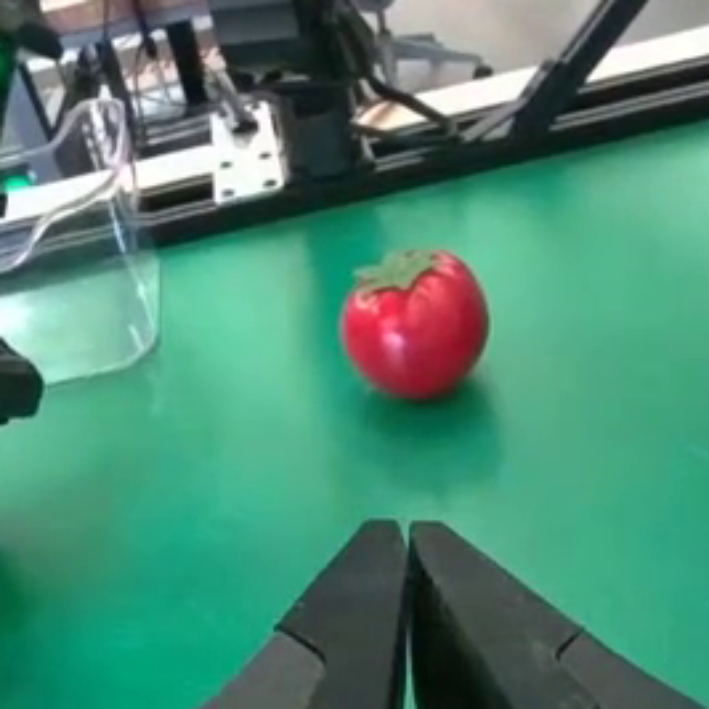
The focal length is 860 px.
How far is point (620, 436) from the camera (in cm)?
36.8
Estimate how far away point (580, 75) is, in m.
0.57
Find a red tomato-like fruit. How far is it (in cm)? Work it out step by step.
Pixel: (412, 325)
Endpoints: (351, 358), (481, 292)
Size in pixels = sqrt((481 - 351)^2 + (358 - 292)^2) = 146 px
Actual size ≈ 6.6 cm
Distance from the camera = focal length * actual size / size in pixels = 860 * 6.6 / 146 = 38.9 cm
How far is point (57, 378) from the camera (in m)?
0.49
